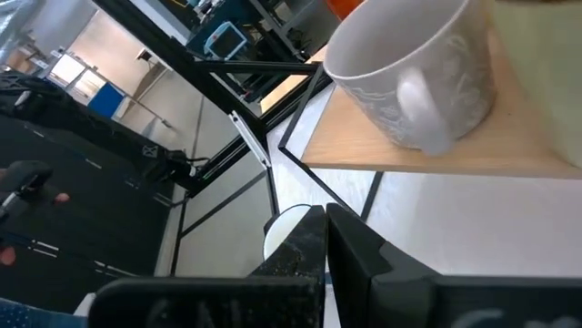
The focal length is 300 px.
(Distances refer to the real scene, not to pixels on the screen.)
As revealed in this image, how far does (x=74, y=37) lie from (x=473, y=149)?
5086 millimetres

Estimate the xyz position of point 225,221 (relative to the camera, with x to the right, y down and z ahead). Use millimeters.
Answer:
(-494, 405, 2172)

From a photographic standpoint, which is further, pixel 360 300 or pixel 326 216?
pixel 326 216

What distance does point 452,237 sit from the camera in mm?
319

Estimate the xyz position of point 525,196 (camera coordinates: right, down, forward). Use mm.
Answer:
(236, 30, 295)

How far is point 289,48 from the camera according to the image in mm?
2676

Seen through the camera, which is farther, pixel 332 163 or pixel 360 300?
pixel 332 163

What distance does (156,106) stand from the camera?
5441 millimetres

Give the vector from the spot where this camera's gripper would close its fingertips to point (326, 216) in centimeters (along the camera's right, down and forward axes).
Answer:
(0.0, -0.3, -1.6)

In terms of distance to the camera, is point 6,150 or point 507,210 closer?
point 507,210

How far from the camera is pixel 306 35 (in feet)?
9.646

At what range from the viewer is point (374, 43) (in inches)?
8.38

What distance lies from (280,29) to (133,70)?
10.697 ft

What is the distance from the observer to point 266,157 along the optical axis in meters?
0.641

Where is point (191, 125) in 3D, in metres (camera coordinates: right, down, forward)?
(-1.283, -0.529, 3.753)

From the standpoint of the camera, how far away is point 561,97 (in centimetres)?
11.9

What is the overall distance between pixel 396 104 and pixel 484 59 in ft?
0.194

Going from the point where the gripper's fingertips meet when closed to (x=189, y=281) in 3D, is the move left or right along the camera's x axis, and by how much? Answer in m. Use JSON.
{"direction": "left", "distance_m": 0.023}

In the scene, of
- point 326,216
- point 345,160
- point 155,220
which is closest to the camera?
point 326,216

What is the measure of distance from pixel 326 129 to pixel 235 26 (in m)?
2.269

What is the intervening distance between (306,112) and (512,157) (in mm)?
490

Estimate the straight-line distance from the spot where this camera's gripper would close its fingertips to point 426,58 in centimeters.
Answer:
10.8

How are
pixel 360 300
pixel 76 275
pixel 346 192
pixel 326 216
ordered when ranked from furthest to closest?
1. pixel 76 275
2. pixel 346 192
3. pixel 326 216
4. pixel 360 300

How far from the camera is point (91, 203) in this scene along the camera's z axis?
2.339 meters

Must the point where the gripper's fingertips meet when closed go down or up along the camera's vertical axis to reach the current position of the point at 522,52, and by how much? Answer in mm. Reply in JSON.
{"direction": "up", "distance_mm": 64}

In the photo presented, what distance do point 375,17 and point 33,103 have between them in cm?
64.5

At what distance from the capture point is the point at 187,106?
14.035 ft
